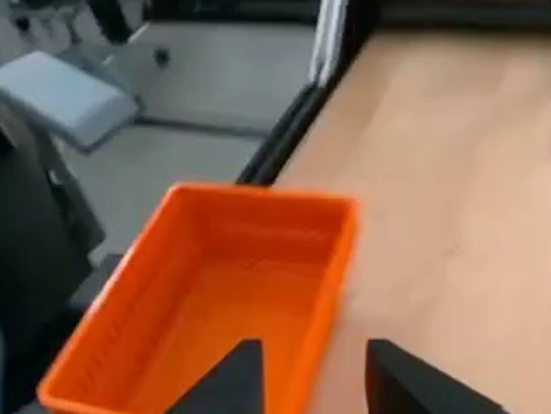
Operator: Tell me the along-axis distance from the gripper's tips to the orange basket located at (205, 328). Use cm. Return JSON.
Robot: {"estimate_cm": 20.0}
Operator: How far left/right must the TCP travel to sit in line with the orange basket located at (205, 328)? Use cm. Return JSON. Positive means right.
Robot: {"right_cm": -4.9}
